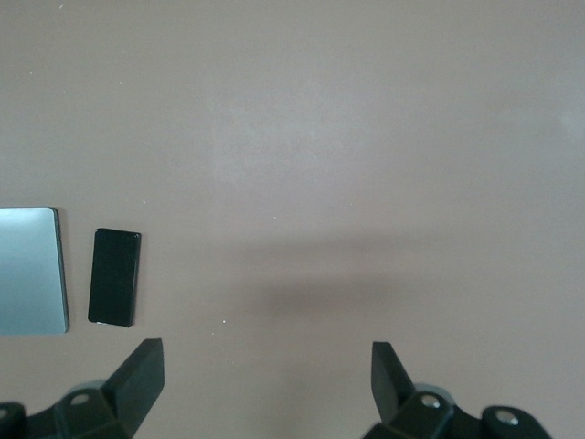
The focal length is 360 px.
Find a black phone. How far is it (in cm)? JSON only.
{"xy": [115, 276], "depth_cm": 56.9}
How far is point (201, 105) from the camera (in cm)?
54.8
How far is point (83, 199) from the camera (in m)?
0.568
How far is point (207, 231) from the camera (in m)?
0.570
